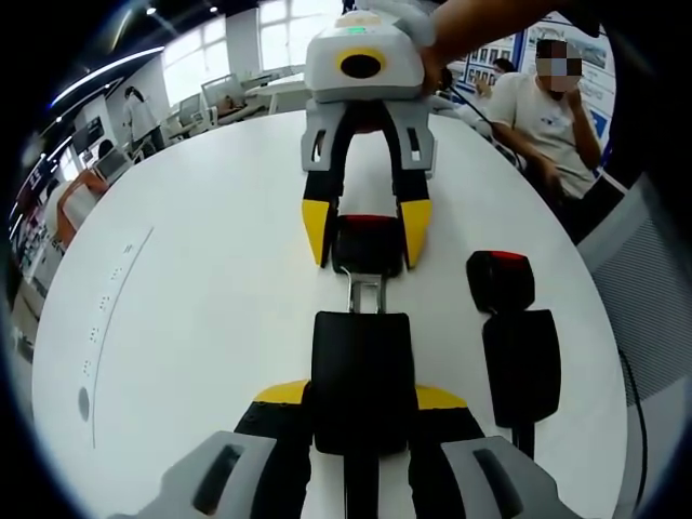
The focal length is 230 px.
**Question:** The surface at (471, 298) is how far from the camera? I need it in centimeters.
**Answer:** 16.0 cm

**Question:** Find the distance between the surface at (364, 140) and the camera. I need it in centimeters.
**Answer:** 32.9 cm

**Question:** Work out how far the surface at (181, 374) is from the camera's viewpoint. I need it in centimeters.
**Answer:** 12.2 cm

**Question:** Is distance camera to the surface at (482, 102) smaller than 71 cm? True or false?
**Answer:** false

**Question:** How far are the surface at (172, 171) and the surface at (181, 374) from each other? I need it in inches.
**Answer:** 17.5 in

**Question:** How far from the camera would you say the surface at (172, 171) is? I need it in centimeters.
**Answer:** 32.5 cm

